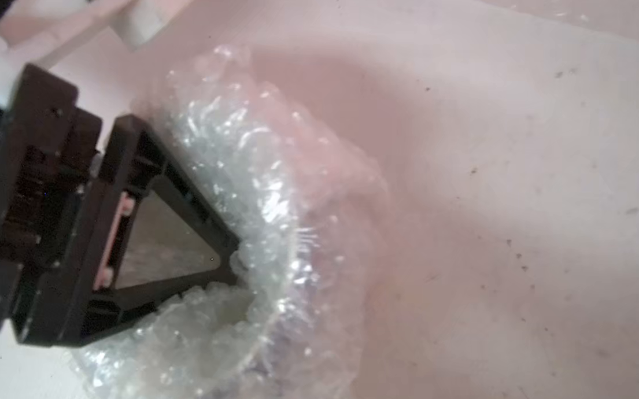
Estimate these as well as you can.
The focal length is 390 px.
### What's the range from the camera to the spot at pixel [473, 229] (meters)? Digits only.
0.188

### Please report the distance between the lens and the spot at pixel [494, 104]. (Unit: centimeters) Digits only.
20.4

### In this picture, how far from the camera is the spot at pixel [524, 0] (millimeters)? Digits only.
219

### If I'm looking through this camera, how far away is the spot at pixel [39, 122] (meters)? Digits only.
0.093

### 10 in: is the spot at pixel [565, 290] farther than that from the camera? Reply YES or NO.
NO

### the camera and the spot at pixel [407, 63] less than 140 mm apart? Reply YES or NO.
NO

